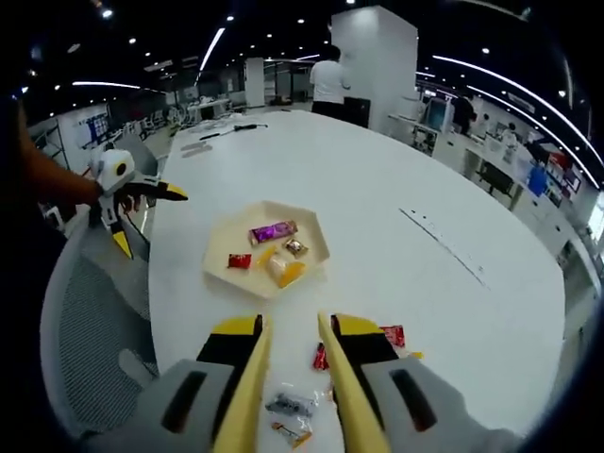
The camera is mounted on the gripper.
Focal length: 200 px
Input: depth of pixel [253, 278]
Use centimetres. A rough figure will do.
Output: 30 centimetres
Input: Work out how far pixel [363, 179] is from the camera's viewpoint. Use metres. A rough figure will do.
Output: 0.57 metres
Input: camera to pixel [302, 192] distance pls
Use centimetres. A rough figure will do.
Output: 51 centimetres
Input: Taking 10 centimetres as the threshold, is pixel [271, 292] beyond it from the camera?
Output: Yes
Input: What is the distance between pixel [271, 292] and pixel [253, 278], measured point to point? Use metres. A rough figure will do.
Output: 0.04 metres
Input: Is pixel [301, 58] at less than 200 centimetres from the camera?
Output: No
